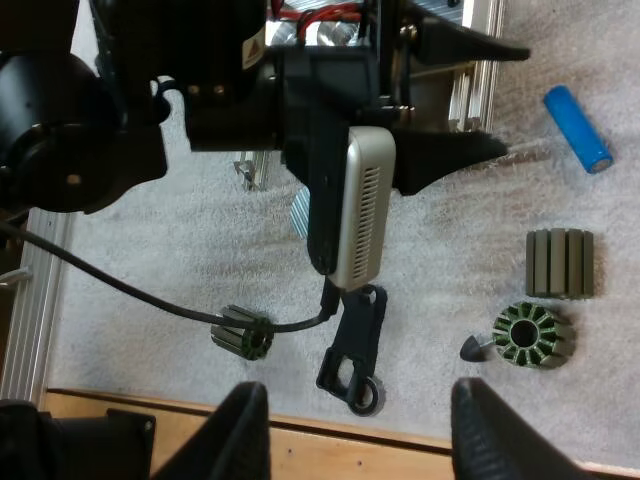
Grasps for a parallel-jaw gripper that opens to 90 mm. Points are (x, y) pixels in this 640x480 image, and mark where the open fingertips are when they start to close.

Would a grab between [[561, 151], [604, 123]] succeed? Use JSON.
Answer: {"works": true}

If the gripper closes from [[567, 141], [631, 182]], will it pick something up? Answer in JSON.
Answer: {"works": false, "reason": "finger_hits_object"}

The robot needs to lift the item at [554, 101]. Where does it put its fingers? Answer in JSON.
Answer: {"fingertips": [[551, 148], [606, 113]]}

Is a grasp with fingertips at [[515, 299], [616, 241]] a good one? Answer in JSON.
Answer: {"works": false, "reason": "blocked"}

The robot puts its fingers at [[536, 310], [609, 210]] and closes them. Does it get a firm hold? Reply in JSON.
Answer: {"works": false, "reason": "blocked"}

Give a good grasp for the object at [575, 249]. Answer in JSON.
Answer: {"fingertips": [[520, 269], [615, 264]]}

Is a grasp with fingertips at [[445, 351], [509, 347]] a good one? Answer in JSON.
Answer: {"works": false, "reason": "blocked"}

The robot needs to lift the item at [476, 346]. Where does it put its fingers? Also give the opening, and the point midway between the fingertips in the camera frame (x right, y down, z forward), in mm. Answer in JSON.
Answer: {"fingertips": [[469, 383], [483, 316]], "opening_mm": 47, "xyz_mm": [104, 70, 427]}

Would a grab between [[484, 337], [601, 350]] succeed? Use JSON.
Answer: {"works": true}

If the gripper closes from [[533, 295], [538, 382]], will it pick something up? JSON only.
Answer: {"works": true}

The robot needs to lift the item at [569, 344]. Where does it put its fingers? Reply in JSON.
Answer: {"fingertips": [[487, 335], [599, 339]]}

